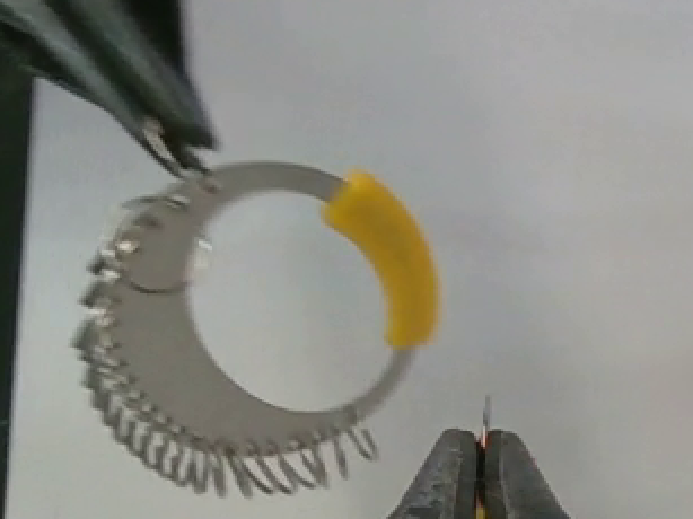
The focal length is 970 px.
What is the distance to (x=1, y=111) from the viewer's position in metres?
0.604

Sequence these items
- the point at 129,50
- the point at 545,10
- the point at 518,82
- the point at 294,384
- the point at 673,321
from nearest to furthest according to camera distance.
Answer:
the point at 129,50, the point at 294,384, the point at 673,321, the point at 518,82, the point at 545,10

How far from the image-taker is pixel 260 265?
1.691 feet

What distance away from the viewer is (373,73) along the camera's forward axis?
62.9cm

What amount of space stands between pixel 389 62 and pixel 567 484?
0.317 metres

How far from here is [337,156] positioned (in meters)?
0.575

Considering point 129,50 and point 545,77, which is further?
point 545,77

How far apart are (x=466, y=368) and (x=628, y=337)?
0.089 metres

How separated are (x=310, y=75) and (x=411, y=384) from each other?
0.790 ft

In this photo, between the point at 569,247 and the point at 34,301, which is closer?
the point at 34,301

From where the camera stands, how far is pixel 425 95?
0.615 m

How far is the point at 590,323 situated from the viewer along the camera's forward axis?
49.4 cm

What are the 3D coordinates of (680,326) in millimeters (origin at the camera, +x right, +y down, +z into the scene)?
(177, 35, 493)

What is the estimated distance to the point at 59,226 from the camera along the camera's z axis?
1.747 feet

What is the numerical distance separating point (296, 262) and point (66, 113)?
175 mm

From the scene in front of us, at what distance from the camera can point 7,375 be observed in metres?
0.475

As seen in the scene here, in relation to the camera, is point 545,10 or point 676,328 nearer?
point 676,328

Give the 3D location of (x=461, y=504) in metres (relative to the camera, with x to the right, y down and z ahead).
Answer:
(0.013, 0.028, 0.110)

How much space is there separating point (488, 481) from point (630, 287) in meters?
0.414

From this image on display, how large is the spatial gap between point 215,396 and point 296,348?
8.56 inches

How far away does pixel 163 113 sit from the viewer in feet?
0.730

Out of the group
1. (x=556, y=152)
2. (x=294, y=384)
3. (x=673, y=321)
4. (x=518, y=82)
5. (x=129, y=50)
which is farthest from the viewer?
(x=518, y=82)

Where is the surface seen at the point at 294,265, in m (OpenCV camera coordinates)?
(-0.025, 0.004, 0.516)
